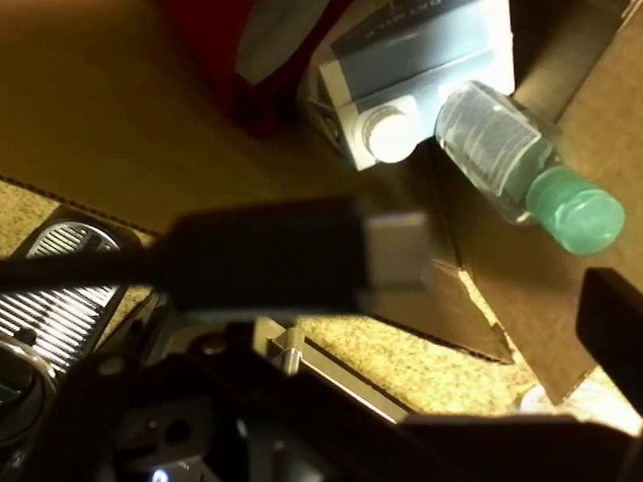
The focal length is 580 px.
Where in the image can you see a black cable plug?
(279, 257)

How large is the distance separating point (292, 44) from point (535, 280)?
0.19 m

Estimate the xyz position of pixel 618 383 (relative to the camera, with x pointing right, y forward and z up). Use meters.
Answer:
(0.072, 0.142, -0.034)

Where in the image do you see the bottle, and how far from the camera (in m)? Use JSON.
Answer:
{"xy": [490, 142], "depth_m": 0.240}

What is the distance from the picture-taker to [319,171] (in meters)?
0.32

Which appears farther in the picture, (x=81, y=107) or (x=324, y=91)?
(x=324, y=91)

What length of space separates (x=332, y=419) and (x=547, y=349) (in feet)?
0.53

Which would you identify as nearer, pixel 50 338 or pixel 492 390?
pixel 50 338

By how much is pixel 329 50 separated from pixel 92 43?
0.14 m

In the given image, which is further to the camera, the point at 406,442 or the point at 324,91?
the point at 324,91

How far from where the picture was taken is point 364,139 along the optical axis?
0.922ft

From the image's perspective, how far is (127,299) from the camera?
63.4 centimetres

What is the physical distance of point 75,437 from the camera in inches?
3.57

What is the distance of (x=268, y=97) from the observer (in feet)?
1.10

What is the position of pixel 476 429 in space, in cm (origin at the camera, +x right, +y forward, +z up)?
(2.5, 9.6, -3.1)

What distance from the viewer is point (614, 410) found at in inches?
26.98

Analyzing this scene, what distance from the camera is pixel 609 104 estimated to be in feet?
0.72

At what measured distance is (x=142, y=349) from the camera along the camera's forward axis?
0.50 meters

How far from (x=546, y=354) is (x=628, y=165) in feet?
0.25
